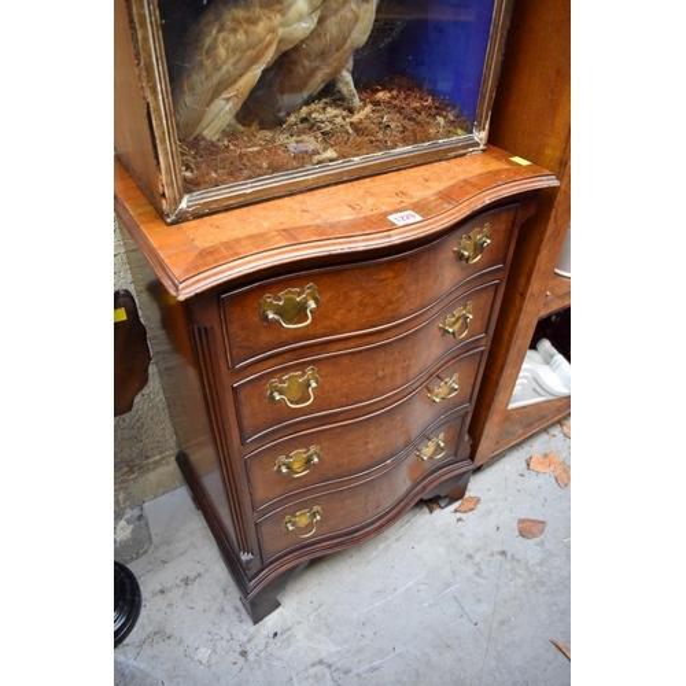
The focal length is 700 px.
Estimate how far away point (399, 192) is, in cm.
95.7
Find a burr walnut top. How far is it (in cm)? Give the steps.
Location: (320, 220)
Edges: (143, 253), (554, 179)
Size in pixels = √((554 - 143)² + (253 - 179)²) = 418 px
Real size ≈ 53.0 cm
Depth = focal length × real size / size in pixels = 700 × 53.0 / 418 = 88.8 cm
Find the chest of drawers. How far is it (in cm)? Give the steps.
Location: (325, 350)
Edges: (214, 535), (490, 148)
Size in pixels = √((490 - 214)² + (535 - 148)²) = 475 px
Real size ≈ 67.8 cm
Depth = focal length × real size / size in pixels = 700 × 67.8 / 475 = 99.9 cm
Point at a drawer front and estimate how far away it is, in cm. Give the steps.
Location: (361, 291)
Edges: (227, 338), (509, 239)
Size in pixels = √((509 - 227)² + (338 - 239)²) = 299 px
Real size ≈ 39.9 cm
Depth = focal length × real size / size in pixels = 700 × 39.9 / 299 = 93.4 cm
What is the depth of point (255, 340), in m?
0.89
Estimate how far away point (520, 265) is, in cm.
116.9
